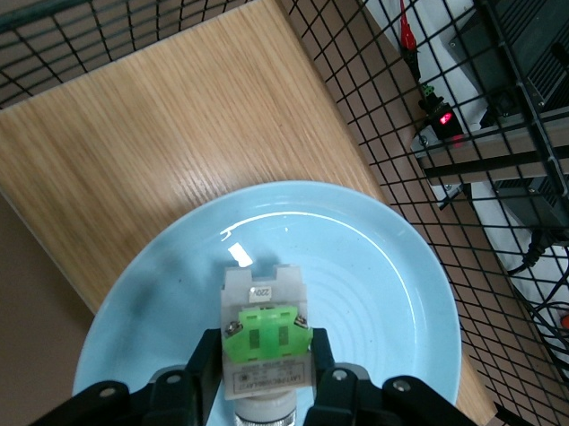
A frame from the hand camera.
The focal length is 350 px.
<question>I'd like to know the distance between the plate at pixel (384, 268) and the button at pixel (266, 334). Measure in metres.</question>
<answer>0.080 m.</answer>
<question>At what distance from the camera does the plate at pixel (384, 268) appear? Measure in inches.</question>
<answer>7.3 in.</answer>
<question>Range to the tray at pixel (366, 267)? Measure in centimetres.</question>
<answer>18.5 cm.</answer>
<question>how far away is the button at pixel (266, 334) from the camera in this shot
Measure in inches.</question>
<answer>5.4 in.</answer>
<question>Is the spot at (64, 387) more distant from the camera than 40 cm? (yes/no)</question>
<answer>No.</answer>
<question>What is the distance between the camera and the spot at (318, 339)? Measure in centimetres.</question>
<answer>14.6 cm.</answer>
